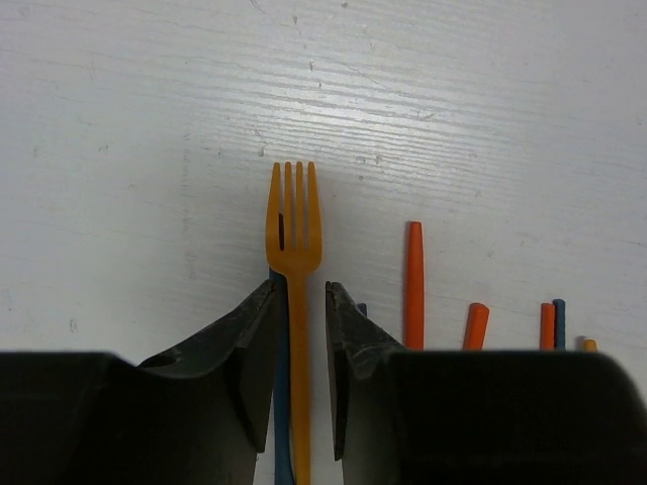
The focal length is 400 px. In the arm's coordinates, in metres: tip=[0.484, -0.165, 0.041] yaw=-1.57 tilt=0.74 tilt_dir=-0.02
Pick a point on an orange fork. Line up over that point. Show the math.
Orange fork: pixel (297, 260)
Spot straight below the gripper: (302, 282)
Gap right in the image ≈ -0.002 m
Gap up in the image ≈ 0.009 m
Image right, in the arm's axes = (cos(yaw), sin(yaw)) = (cos(-1.57), sin(-1.57)) = (0.001, -1.000)
Image up, in the arm's axes = (-sin(yaw), cos(yaw)) = (1.000, 0.001)
Move = gap right × image right + gap up × image up = -0.002 × (0.001, -1.000) + 0.009 × (1.000, 0.001) = (0.009, 0.002) m
Target = tip + move = (0.484, -0.165) + (0.009, 0.002) = (0.493, -0.163) m
Distance to move = √(0.009² + 0.002²) = 0.009 m
Lined up before the move (within 0.02 m)? 0.009 < 0.02, so yes
